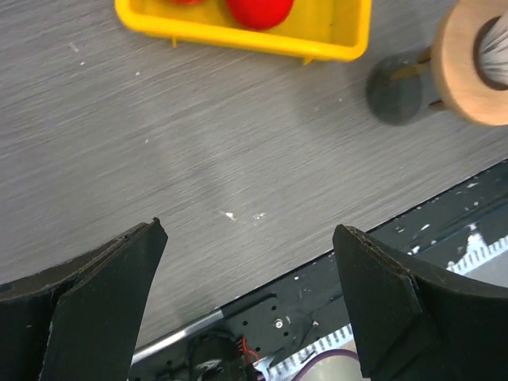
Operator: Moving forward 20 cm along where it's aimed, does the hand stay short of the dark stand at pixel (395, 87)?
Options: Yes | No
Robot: Yes
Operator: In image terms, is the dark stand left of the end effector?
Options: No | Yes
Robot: No
